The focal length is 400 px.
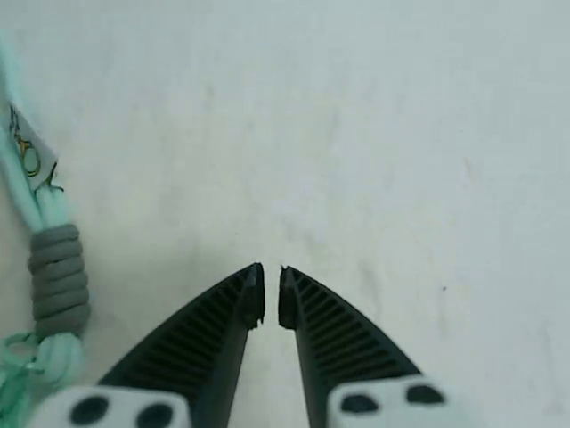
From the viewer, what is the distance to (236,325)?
0.111 meters

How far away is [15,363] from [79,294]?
0.111 ft

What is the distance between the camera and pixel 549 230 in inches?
8.30

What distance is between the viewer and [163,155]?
194 mm

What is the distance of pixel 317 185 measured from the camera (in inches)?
7.90

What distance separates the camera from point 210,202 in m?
0.191

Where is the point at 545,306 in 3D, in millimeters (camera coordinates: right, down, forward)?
(126, 46, 201)

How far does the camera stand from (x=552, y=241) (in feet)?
0.688

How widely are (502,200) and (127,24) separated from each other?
215mm

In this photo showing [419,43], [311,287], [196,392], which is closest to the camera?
[196,392]

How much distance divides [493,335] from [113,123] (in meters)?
0.210

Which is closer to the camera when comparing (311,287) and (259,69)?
(311,287)

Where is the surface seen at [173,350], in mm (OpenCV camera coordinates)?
(-28, 32, 93)

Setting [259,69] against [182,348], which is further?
[259,69]

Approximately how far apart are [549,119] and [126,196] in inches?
9.07

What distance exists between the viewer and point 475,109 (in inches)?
8.75

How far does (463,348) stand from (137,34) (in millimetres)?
224

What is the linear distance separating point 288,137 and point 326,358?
133 mm

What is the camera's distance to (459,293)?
197 millimetres

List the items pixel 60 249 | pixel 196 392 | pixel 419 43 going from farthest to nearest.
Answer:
pixel 419 43
pixel 60 249
pixel 196 392

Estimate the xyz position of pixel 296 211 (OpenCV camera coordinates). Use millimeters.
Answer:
(1, -1, 196)

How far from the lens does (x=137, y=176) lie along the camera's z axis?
0.190m

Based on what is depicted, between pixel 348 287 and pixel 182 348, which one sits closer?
pixel 182 348
